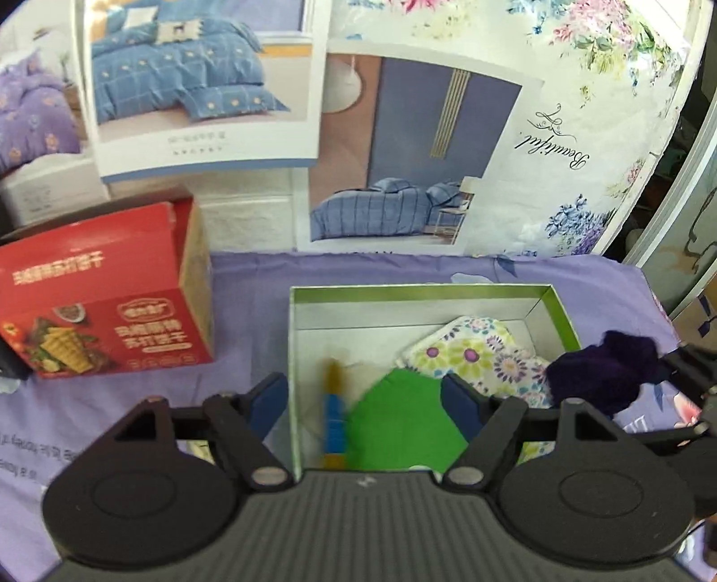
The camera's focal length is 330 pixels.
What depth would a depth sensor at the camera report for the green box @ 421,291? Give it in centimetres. ~30.7 cm
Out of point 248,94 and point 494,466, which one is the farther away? point 248,94
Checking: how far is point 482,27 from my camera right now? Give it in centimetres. ~20.0 cm
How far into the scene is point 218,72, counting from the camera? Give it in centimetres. ~18.9 cm
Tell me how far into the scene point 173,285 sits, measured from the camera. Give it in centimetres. ~20.7 cm
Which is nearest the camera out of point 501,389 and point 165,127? point 165,127
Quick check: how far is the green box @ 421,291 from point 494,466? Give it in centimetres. ~25.0 cm
